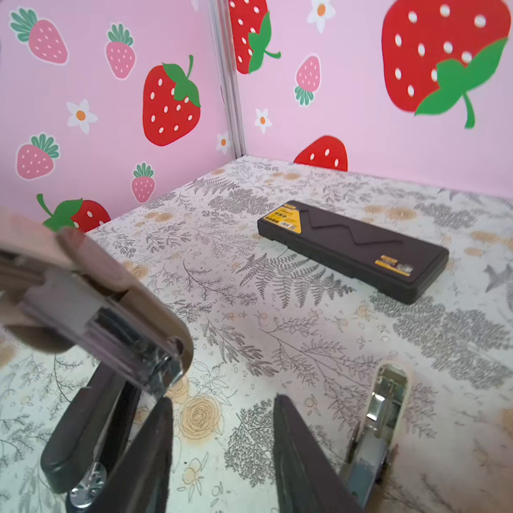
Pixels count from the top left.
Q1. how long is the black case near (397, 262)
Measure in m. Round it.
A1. It comes to about 0.25 metres.

